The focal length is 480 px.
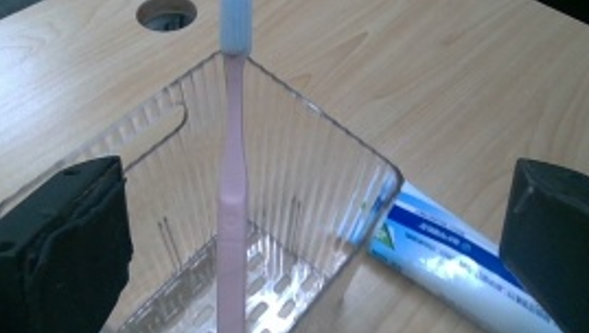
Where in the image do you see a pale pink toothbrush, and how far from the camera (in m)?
[231,200], 0.193 m

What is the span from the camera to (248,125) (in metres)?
0.219

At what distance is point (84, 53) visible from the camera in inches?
14.17

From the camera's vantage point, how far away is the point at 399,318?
0.249m

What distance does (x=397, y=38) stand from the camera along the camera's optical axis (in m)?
0.394

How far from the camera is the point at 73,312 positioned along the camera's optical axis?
7.7 centimetres

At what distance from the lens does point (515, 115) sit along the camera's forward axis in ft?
1.141

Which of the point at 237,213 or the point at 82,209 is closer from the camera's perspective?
the point at 82,209

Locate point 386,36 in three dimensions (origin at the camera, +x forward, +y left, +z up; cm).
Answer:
(39.6, -7.5, 10.6)

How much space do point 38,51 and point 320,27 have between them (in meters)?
0.220

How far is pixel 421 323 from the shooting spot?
249 mm

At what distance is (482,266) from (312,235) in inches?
3.52

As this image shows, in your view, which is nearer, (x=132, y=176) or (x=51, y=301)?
(x=51, y=301)

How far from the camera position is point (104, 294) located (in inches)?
3.45

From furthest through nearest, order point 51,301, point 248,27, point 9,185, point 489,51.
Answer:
1. point 489,51
2. point 9,185
3. point 248,27
4. point 51,301

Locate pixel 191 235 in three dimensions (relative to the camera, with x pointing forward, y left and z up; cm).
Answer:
(24.8, 5.4, -3.6)

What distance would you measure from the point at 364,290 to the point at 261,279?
5.7cm

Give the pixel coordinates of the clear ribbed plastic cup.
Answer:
(261, 257)

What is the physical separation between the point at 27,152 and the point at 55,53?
95 millimetres

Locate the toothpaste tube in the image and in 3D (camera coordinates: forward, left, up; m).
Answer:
(502, 290), at (0.235, -0.104, -0.062)
